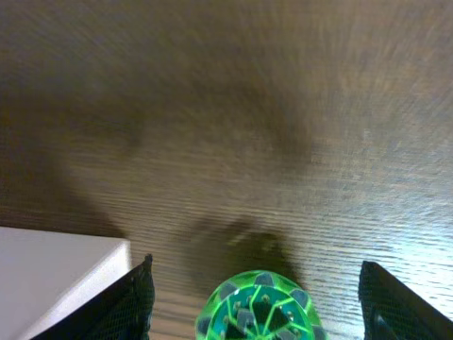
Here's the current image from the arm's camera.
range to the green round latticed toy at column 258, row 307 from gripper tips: 0.022 meters.
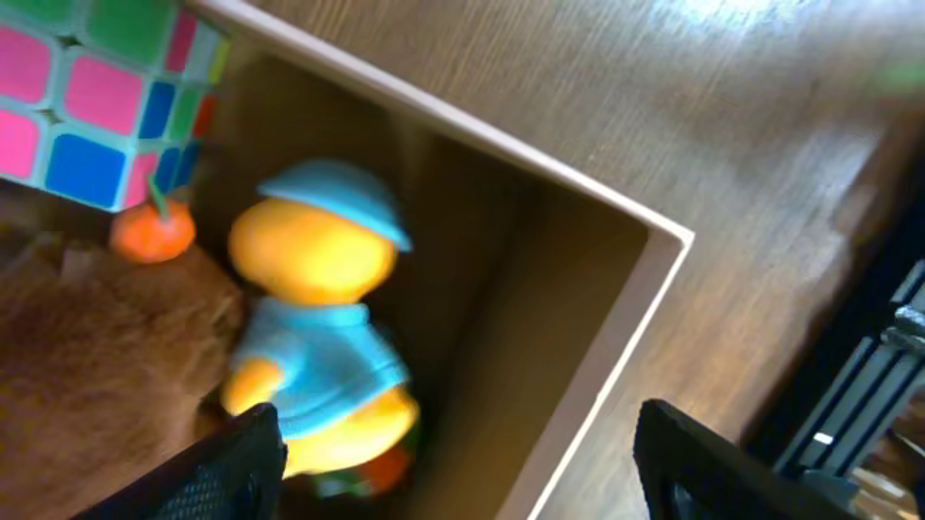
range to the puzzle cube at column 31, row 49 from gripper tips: 0.129 meters.
